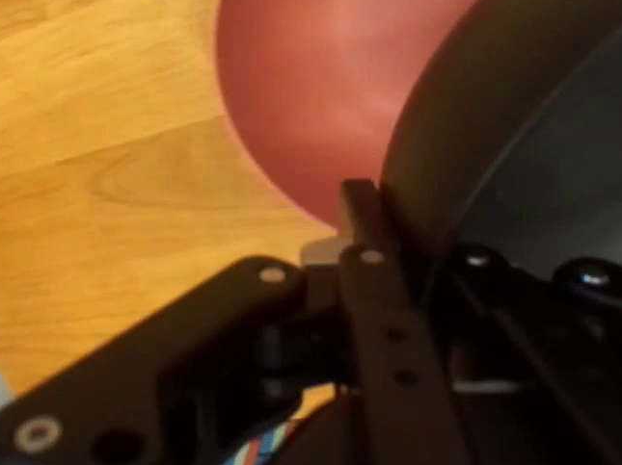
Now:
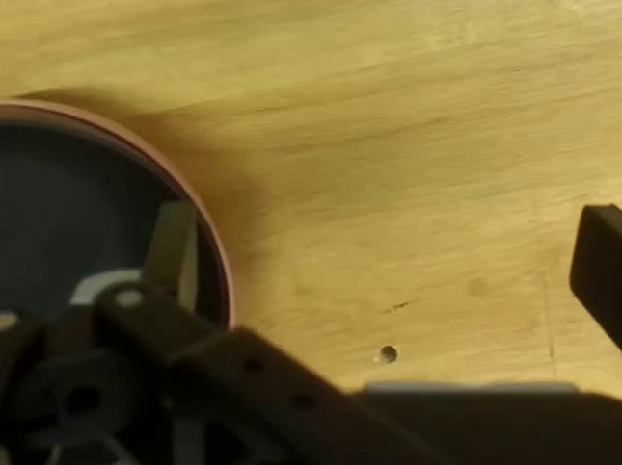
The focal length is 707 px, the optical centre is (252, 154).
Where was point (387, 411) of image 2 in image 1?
on the gripper
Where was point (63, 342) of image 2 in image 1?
on the gripper
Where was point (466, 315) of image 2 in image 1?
out of view
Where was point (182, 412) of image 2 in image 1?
on the gripper
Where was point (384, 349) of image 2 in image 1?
out of view
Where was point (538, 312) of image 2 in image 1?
out of view
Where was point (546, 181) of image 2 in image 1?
out of view
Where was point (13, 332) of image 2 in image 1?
on the gripper
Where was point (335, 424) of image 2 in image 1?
on the gripper
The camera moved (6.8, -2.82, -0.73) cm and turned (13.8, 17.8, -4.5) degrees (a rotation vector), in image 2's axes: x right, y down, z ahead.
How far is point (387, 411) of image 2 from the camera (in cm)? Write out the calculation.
Match in image 1: it moves with the camera, so can't triangulate
Depth by eye ≈ 9.1 cm
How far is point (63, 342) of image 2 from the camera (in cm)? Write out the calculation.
Match in image 1: it moves with the camera, so can't triangulate
Depth by eye ≈ 11.2 cm
